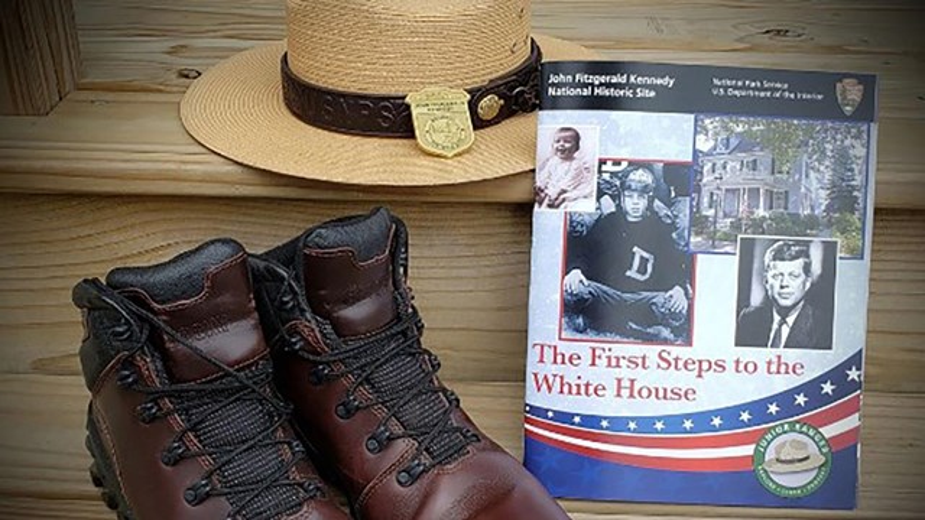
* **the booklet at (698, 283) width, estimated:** 21.2 cm
